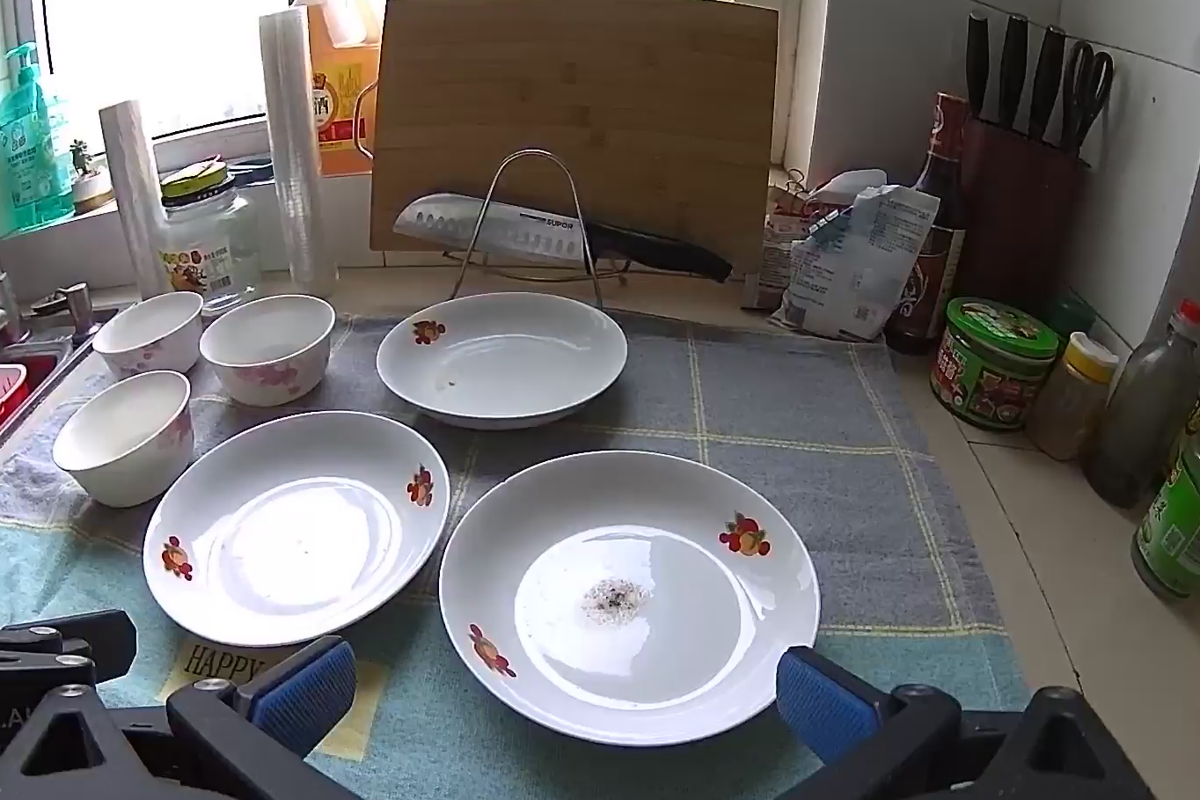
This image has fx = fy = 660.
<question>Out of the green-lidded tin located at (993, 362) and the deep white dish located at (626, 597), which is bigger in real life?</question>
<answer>deep white dish</answer>
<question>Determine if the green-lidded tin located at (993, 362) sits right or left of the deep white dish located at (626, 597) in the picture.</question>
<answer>right</answer>
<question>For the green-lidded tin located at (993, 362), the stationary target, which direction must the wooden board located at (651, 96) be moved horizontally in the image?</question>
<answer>right</answer>
